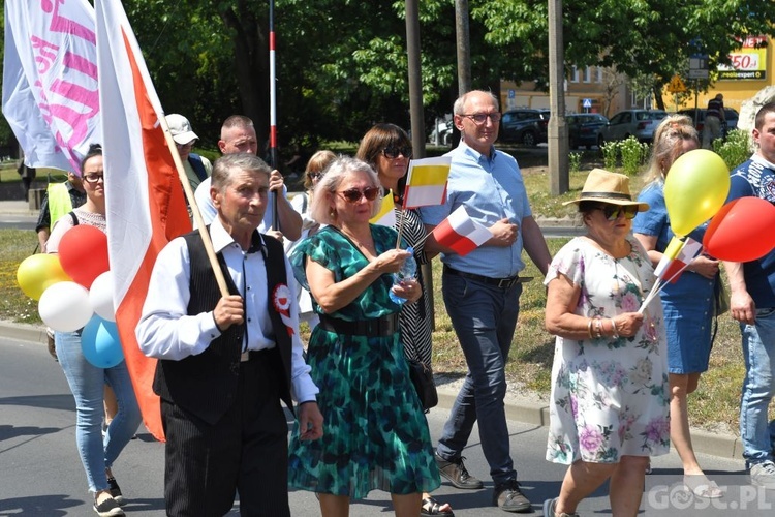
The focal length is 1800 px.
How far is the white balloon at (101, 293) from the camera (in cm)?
826.5
